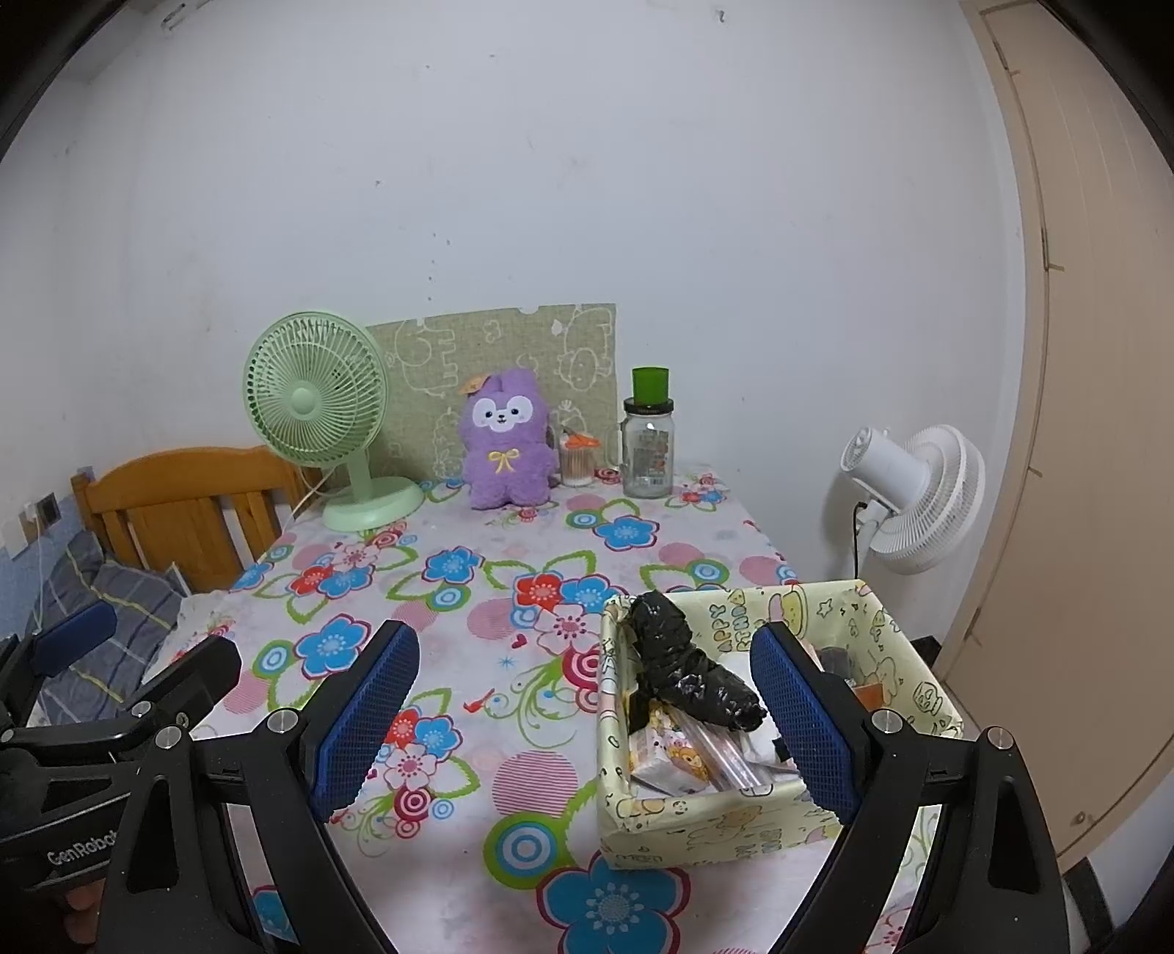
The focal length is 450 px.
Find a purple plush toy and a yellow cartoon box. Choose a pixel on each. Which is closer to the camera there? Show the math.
Purple plush toy: pixel (511, 465), depth ≈ 63.7 cm
Yellow cartoon box: pixel (723, 826), depth ≈ 15.8 cm
Depths: 15.8 < 63.7
Closer: yellow cartoon box
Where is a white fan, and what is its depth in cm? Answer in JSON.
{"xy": [927, 485], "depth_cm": 61.4}
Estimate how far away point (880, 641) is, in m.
0.243
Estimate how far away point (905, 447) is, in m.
0.697
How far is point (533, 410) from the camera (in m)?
0.666
